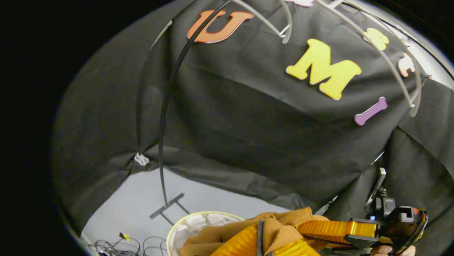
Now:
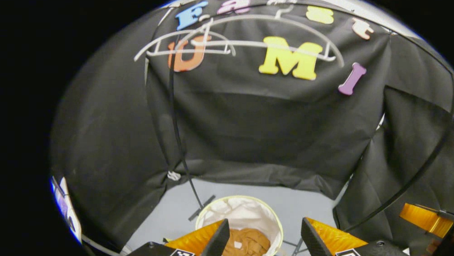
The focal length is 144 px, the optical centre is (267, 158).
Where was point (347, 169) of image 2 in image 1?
[328, 195]
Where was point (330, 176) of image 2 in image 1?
[309, 198]
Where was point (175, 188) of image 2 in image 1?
[139, 174]
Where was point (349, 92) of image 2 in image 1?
[361, 123]
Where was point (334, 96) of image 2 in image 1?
[346, 123]
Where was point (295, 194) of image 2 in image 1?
[269, 208]
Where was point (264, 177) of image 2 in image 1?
[242, 185]
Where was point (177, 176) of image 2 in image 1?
[145, 161]
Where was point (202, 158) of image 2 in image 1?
[178, 147]
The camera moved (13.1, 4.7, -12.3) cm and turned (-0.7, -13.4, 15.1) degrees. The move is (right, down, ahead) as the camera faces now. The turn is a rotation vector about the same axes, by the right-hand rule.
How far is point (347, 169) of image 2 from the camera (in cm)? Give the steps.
In image 1: (328, 195)
Lens distortion: too large to triangulate
Depth by eye ~ 100.0 cm
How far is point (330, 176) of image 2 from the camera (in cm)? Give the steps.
In image 1: (309, 198)
Lens distortion: too large to triangulate
Depth by eye ~ 110.9 cm
